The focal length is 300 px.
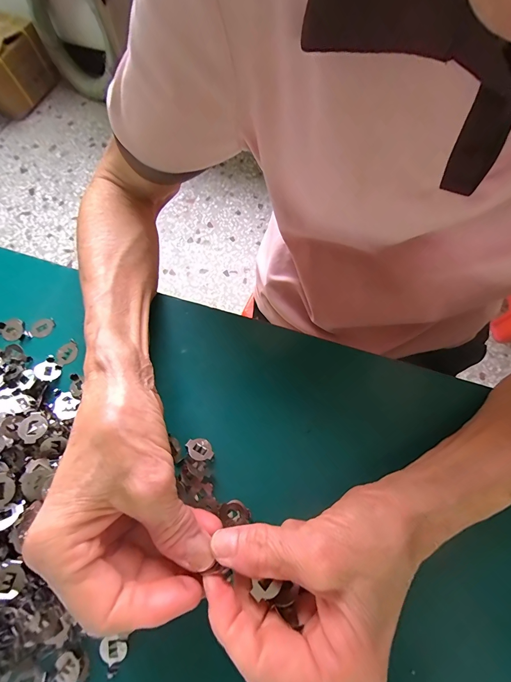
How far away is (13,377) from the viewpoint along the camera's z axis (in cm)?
23.9

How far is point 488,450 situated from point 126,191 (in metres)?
0.33

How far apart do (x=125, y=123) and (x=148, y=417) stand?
22.0cm

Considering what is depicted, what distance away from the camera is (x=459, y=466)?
179 millimetres

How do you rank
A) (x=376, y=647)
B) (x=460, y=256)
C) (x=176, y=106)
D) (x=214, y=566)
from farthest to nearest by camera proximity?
(x=460, y=256), (x=176, y=106), (x=214, y=566), (x=376, y=647)

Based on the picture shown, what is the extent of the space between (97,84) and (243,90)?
1610 mm

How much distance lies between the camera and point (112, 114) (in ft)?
0.76

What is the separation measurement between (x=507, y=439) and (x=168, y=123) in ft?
1.00

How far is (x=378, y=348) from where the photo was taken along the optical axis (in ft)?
1.19

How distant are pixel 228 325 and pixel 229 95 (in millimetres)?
163

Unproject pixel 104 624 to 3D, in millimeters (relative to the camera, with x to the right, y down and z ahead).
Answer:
(-65, 122, 130)

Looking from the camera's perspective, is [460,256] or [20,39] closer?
[460,256]

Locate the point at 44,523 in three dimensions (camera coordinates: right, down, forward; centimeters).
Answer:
(-9.2, 7.9, 13.2)

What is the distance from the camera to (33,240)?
112.2 centimetres

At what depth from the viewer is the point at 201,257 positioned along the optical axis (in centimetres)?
114.4

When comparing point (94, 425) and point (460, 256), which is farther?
point (460, 256)

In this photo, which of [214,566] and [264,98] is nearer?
[214,566]

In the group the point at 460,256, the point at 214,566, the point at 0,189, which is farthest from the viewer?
the point at 0,189

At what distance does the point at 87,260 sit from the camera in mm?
220

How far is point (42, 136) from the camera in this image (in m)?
1.27

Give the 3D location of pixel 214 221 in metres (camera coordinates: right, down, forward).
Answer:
(-0.161, -0.471, 1.196)

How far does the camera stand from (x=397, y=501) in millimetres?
158

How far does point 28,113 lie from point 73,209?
0.57 metres
